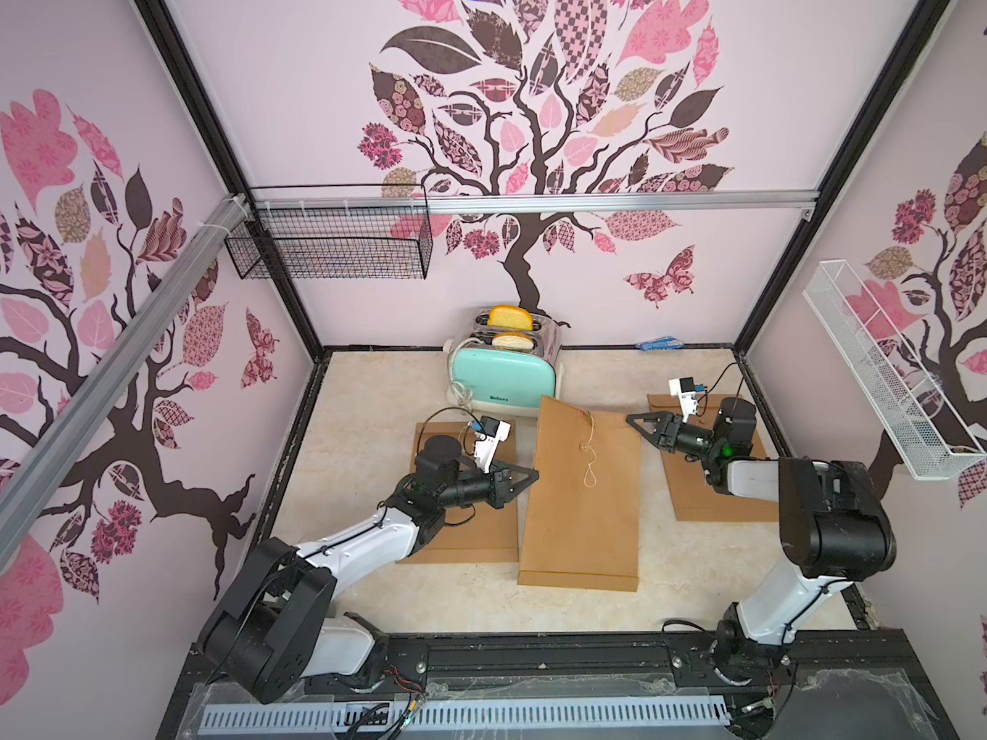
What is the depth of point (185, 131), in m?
0.78
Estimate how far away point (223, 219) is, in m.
0.83
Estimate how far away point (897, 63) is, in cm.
74.8
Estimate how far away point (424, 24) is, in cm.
72.2
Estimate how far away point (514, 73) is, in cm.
77.8
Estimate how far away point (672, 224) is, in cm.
100.5
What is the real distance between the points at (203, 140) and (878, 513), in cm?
118.2
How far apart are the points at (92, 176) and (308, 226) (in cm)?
37.3
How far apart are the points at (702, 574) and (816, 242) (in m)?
0.76
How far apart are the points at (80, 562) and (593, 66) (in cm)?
107.2
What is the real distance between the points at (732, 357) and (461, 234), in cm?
78.9
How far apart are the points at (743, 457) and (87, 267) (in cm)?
101.9
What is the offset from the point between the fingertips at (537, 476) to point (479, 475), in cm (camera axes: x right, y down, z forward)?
-10.0, -1.4, -6.0
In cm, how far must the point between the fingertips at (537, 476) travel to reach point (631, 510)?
22.4
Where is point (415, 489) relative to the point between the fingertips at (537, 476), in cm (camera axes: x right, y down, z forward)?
-19.4, -0.2, -11.3
